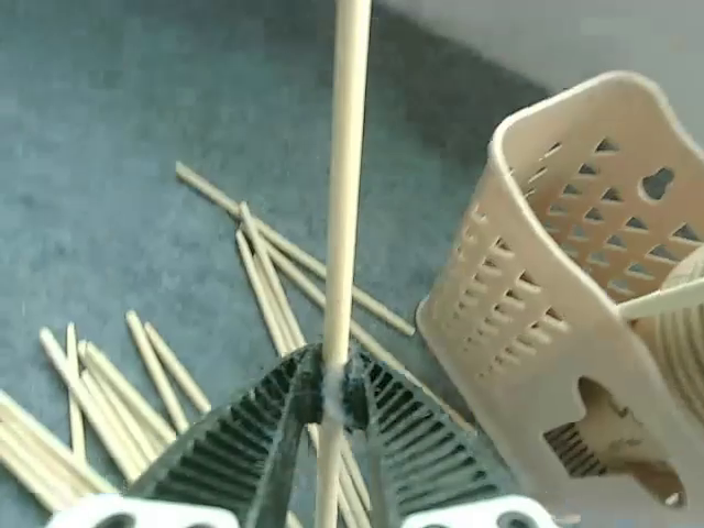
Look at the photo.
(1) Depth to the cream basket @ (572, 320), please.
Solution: 166 mm
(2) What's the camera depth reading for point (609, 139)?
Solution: 205 mm
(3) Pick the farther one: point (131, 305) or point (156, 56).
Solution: point (156, 56)
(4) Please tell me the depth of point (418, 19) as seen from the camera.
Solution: 426 mm
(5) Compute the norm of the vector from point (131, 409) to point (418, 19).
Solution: 371 mm
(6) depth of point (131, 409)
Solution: 269 mm
